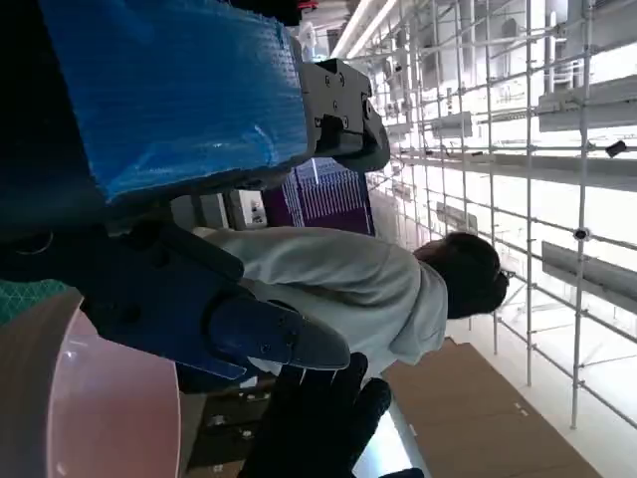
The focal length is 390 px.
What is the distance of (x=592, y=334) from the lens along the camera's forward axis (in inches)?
119.05

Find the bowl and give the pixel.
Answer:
(100, 397)

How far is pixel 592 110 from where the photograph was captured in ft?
8.544

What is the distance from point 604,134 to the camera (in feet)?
8.623

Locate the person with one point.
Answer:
[367, 289]

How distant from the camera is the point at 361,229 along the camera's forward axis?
4.480 feet

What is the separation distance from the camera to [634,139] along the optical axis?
2.480m

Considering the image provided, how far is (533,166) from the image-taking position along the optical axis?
127.74 inches

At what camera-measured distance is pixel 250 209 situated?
151.3 cm

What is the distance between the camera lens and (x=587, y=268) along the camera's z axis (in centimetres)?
292.9

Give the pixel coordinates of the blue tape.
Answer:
(170,90)
